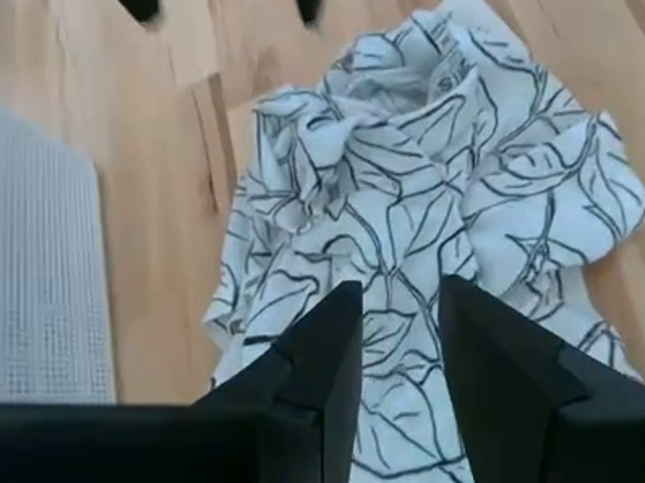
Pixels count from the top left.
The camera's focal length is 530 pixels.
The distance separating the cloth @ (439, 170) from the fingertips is 12 centimetres.
